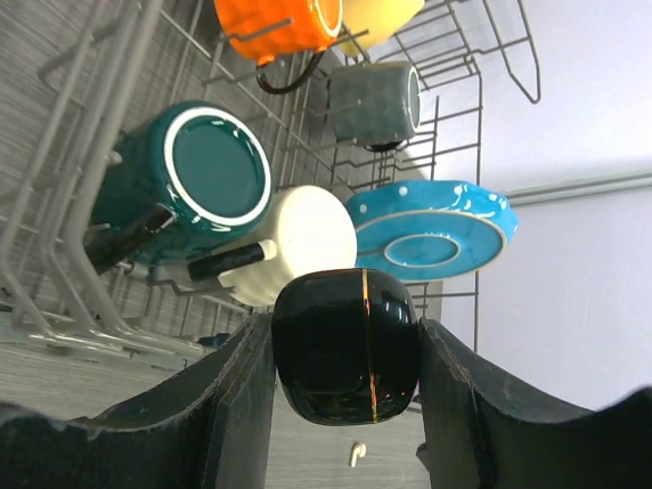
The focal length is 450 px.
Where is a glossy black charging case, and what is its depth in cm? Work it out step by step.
Pixel: (345, 348)
Edge pixels: (341, 269), (352, 424)
Apparent size = sqrt((352 - 341)^2 + (424 - 269)^2) = 155 px
True size ≈ 5.0 cm
Depth = focal length * true size / apparent size = 450 * 5.0 / 155 = 14.5 cm
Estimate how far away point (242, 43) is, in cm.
38.1
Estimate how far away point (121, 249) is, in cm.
23.2
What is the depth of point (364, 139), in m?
0.499
